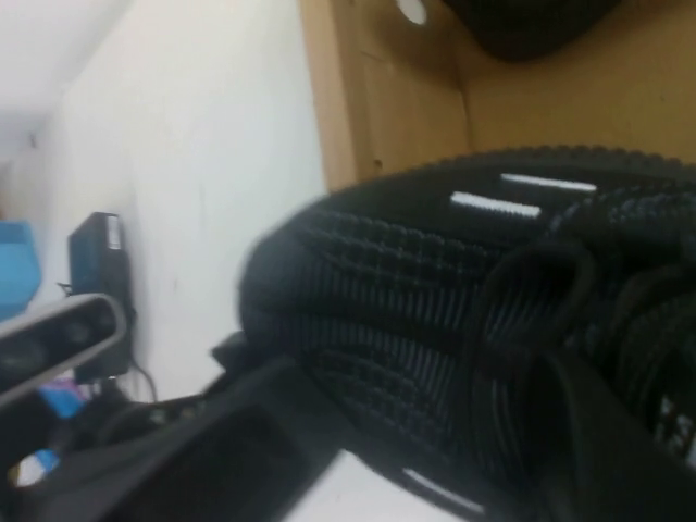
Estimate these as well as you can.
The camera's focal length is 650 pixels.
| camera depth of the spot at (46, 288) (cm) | 93.6 |
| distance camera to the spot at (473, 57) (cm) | 40.0 |
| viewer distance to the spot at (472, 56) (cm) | 40.1 |
